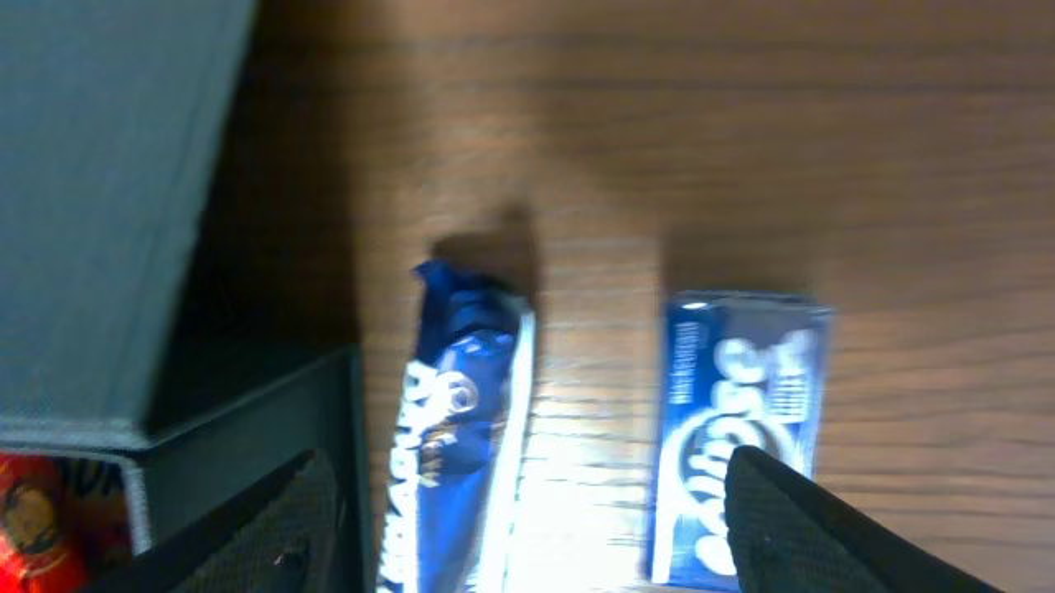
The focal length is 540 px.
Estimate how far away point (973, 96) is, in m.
0.134
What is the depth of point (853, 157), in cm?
13.9
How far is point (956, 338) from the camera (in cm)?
14.2
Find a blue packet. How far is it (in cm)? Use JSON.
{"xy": [467, 384], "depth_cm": 13.7}
